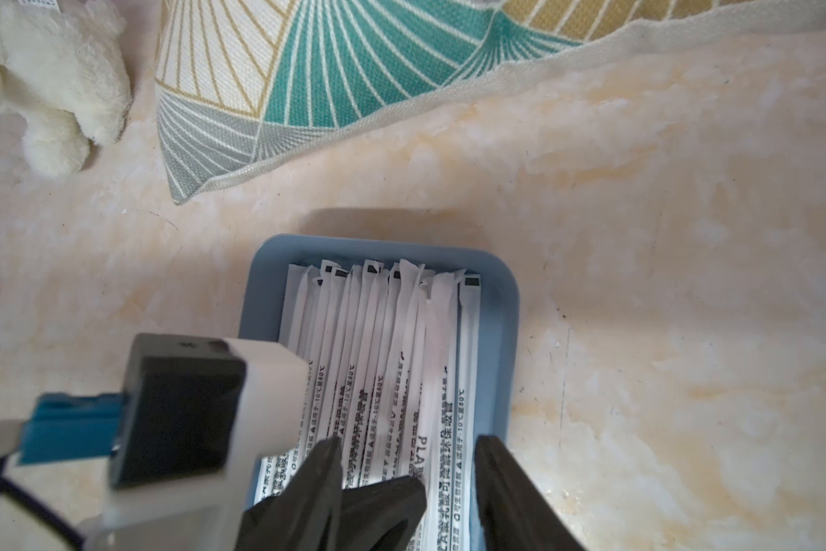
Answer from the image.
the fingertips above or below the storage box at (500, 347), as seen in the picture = below
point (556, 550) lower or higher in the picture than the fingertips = lower
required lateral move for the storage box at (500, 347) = right
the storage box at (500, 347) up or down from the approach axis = down
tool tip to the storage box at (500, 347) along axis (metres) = 0.110
